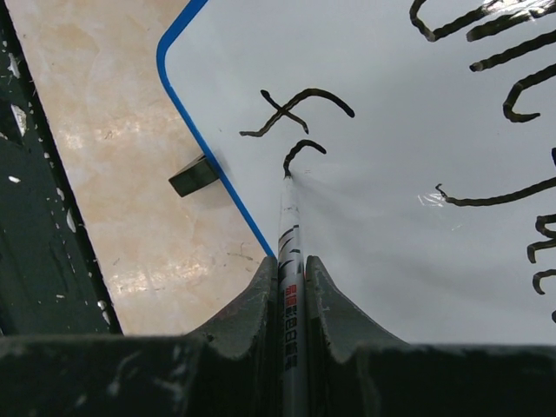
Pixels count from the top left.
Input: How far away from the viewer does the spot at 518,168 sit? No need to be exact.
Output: Maybe 12 cm.
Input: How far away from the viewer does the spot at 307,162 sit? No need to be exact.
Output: Maybe 18 cm.
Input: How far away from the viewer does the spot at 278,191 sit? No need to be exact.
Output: Maybe 20 cm.
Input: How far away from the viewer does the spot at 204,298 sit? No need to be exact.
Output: Maybe 26 cm.
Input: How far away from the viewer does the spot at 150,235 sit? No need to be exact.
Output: Maybe 25 cm.
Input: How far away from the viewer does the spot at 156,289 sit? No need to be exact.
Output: Maybe 26 cm.
